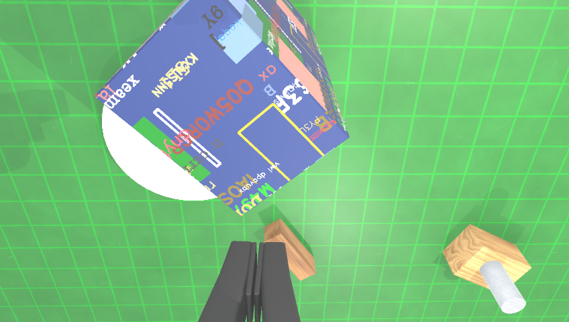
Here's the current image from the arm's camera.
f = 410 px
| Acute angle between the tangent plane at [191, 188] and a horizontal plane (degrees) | 28° |
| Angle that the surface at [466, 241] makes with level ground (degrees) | 90° |
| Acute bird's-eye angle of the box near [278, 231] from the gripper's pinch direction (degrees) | 56° |
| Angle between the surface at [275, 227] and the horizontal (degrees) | 90° |
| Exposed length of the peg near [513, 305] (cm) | 5.4cm |
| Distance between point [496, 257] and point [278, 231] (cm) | 25.6cm |
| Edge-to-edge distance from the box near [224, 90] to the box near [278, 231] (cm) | 17.3cm |
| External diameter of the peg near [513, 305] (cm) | 2.6cm |
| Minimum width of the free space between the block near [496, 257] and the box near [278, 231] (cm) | 16.5cm |
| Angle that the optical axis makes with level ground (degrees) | 58° |
